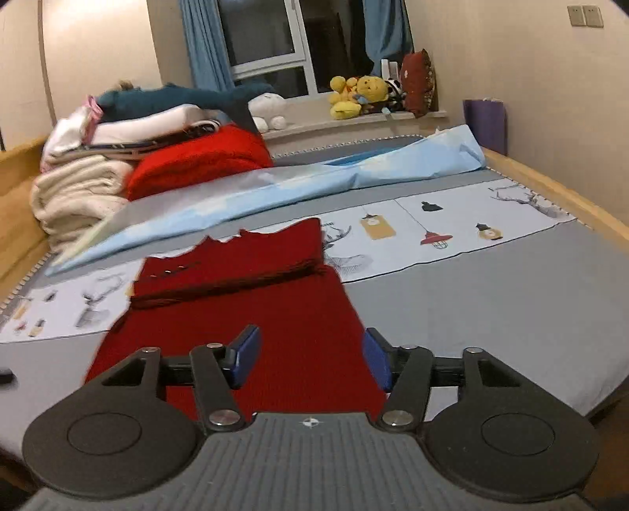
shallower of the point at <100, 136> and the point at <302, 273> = point at <302, 273>
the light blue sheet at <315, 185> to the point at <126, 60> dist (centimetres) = 134.6
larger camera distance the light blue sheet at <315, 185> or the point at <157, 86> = point at <157, 86>
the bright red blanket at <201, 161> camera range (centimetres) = 95.5
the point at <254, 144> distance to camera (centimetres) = 106.1
